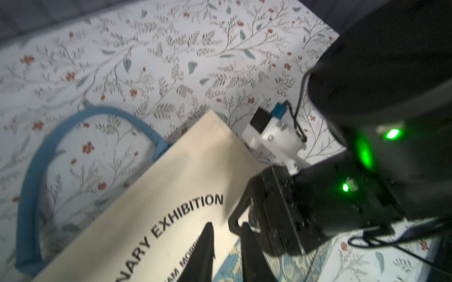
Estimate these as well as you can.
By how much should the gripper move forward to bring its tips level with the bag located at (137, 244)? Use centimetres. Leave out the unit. 5.8
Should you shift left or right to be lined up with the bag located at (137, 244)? left
